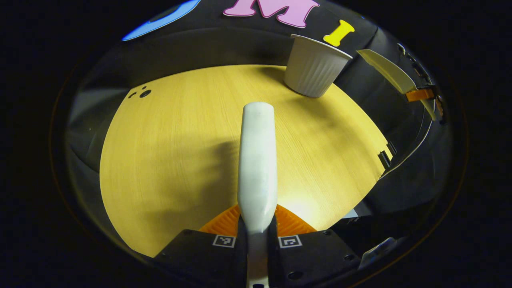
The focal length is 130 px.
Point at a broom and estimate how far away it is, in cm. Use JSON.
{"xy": [257, 160], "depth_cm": 11.4}
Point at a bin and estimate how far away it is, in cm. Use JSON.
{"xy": [313, 72], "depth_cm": 29.4}
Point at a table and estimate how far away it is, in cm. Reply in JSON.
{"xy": [167, 153], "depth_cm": 20.6}
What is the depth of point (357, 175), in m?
0.248
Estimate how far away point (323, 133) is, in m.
0.302
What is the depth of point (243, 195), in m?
0.103
